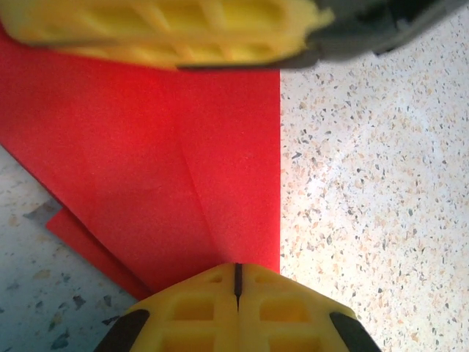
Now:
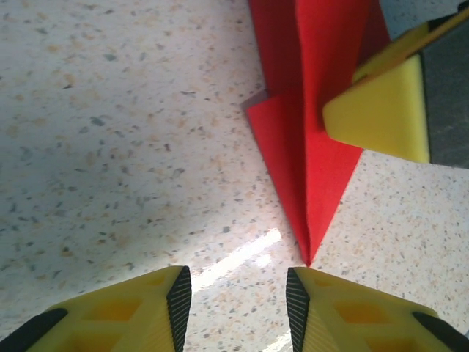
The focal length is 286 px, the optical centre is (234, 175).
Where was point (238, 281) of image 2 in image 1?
out of view
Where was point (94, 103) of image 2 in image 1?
out of view
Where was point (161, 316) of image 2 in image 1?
on the gripper
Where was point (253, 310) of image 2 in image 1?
out of view
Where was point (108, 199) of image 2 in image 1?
out of view
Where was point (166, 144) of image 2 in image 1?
out of view
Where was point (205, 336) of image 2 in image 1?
out of view
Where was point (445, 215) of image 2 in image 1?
[426, 306]
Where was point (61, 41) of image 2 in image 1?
out of view
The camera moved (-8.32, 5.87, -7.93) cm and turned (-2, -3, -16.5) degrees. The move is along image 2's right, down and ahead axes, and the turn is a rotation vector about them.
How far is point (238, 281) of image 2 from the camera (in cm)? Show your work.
Match in image 1: out of view, so can't triangulate
Depth by eye ≈ 14.4 cm
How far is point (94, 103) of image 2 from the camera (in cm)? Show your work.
Match in image 1: out of view, so can't triangulate
Depth by eye ≈ 11.2 cm
